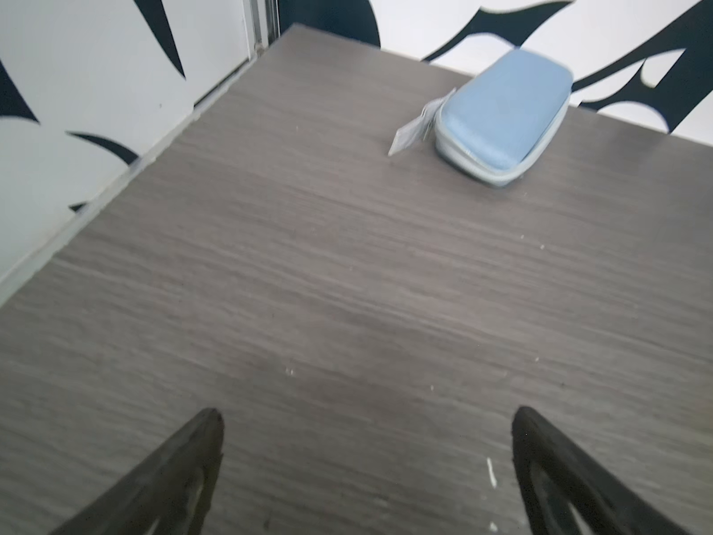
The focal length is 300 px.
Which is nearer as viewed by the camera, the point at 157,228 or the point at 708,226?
the point at 157,228

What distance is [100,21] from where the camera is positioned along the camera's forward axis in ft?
0.70

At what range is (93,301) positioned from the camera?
0.505 feet

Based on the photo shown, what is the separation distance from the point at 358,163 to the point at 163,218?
0.473 feet

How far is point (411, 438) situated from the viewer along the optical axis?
0.14m

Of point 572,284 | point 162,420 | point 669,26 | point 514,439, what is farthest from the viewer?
point 669,26

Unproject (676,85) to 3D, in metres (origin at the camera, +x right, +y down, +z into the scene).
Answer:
(0.372, -0.198, 0.344)

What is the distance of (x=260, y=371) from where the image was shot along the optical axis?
0.475ft

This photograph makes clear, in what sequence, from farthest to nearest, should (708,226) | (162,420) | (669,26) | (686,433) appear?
(669,26) → (708,226) → (686,433) → (162,420)

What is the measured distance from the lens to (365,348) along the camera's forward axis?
159 mm

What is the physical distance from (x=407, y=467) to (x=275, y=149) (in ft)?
0.72

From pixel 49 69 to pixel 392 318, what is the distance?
10.48 inches

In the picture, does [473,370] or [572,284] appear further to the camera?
[572,284]

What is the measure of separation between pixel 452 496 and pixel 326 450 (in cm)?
5.7

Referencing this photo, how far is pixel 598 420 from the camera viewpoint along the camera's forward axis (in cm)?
15.6

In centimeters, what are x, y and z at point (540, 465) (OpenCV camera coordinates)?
(4.9, 5.0, 8.1)

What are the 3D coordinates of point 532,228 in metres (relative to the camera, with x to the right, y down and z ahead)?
(0.134, -0.028, 0.228)

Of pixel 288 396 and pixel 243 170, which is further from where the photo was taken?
pixel 243 170

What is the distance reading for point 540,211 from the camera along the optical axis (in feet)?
0.79

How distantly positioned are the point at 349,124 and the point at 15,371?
26.0 centimetres

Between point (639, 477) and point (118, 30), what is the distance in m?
0.42

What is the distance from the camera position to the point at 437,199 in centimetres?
23.0

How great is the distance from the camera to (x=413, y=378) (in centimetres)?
15.4
